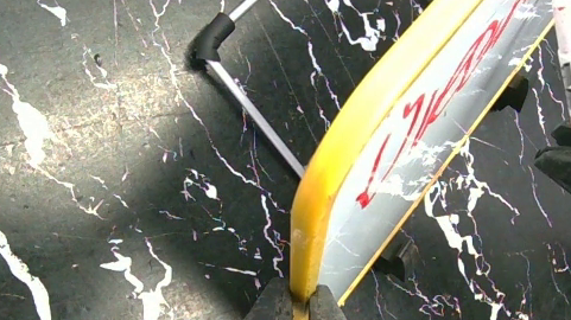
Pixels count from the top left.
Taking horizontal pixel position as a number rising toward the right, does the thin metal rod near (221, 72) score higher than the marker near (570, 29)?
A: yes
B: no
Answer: B
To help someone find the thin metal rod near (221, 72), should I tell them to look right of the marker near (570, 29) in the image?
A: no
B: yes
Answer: A
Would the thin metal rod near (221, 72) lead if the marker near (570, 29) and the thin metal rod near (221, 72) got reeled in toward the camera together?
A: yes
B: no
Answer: B
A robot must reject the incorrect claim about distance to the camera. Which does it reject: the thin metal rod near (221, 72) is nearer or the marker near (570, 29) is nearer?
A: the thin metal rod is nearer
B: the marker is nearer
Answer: A
